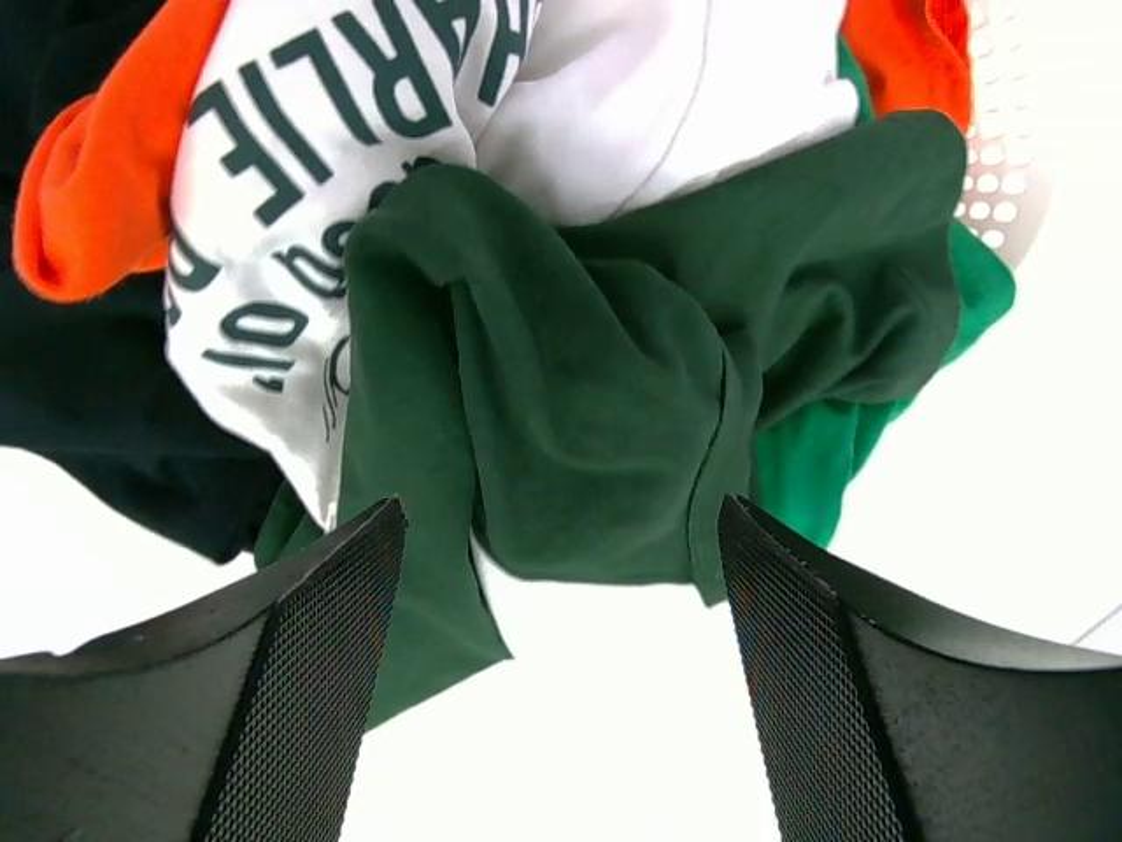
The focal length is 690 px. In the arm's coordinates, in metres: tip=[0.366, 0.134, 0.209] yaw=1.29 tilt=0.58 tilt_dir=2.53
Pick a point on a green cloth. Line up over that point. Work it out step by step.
Green cloth: at (563, 390)
Going straight down, the gripper lands at: (535, 459)
Gap right in the picture ≈ 0.006 m
Gap up in the picture ≈ 0.018 m
Picture right, in the arm's axes = (cos(yaw), sin(yaw)) = (cos(1.29), sin(1.29)) = (0.277, 0.961)
Picture up, in the arm's axes = (-sin(yaw), cos(yaw)) = (-0.961, 0.277)
Move = gap right × picture right + gap up × picture up = 0.006 × (0.277, 0.961) + 0.018 × (-0.961, 0.277) = (-0.016, 0.011) m
Goal = tip + move = (0.366, 0.134) + (-0.016, 0.011) = (0.350, 0.145) m
Length of the move = √((-0.016)² + 0.011²) = 0.019 m
Lined up before moving (within 0.02 m)? 0.019 < 0.02, so yes
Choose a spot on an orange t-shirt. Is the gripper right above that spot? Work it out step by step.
Orange t-shirt: at (92, 227)
Going straight down, the gripper lands at: (535, 459)
Gap right in the picture ≈ -0.091 m
Gap up in the picture ≈ 0.059 m
Picture right, in the arm's axes = (cos(yaw), sin(yaw)) = (cos(1.29), sin(1.29)) = (0.277, 0.961)
Picture up, in the arm's axes = (-sin(yaw), cos(yaw)) = (-0.961, 0.277)
Move = gap right × picture right + gap up × picture up = -0.091 × (0.277, 0.961) + 0.059 × (-0.961, 0.277) = (-0.082, -0.071) m
Goal = tip + move = (0.366, 0.134) + (-0.082, -0.071) = (0.284, 0.063) m
Length of the move = √((-0.082)² + (-0.071)²) = 0.108 m
Lined up (within 0.02 m)? 0.108 ≥ 0.02, so no
